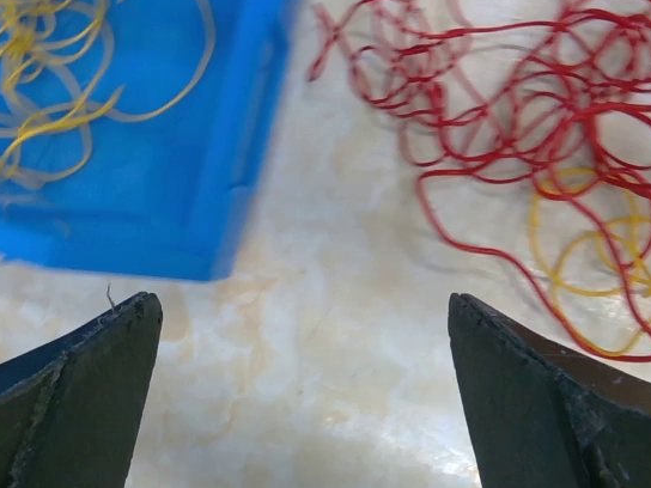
Input: is the spot at pixel x=500, y=372 further away than 27 centimetres from cam
Return a boolean.
Output: false
Input: camera to the spot at pixel x=71, y=243 longer than camera to the spot at pixel x=443, y=462? Return a boolean.
Output: false
Input: From where this photo was taken, how far away is the spot at pixel x=327, y=81, in cm? Digits only.
Output: 25.8
Input: Let me know the depth of the spot at pixel x=643, y=244. In cm, please. Digits only.
Output: 24.0
Input: How far back from the lens is the spot at pixel x=281, y=46, in cm? Digits only.
Output: 22.5
Input: How far into the scene is the spot at pixel x=585, y=304, counting from the camera, in cm? Digits only.
Output: 24.4
